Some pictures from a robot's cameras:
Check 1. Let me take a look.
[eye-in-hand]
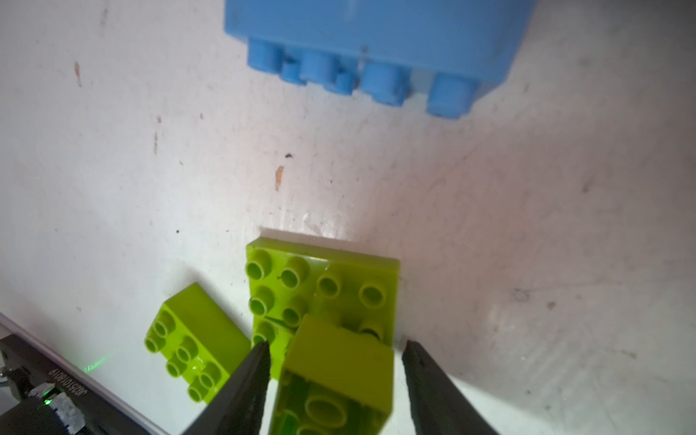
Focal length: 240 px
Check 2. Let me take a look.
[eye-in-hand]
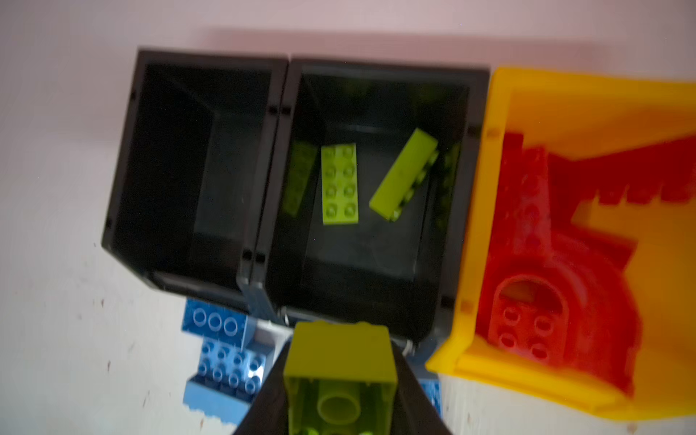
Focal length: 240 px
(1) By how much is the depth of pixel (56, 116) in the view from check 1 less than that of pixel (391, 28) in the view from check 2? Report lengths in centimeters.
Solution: 9.1
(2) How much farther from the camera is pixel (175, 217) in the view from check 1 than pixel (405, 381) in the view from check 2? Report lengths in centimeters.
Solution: 5.6
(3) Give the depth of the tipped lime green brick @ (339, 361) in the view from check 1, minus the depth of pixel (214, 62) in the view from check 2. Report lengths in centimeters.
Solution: -9.4
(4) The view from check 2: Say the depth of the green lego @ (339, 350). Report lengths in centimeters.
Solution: 7.5
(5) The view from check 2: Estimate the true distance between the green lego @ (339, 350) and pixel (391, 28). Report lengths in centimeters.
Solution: 26.0
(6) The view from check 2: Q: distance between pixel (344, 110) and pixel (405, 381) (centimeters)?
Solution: 17.5
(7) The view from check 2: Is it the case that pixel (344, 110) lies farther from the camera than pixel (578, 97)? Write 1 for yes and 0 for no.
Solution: 1
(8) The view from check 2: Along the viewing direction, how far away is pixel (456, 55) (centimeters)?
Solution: 21.5
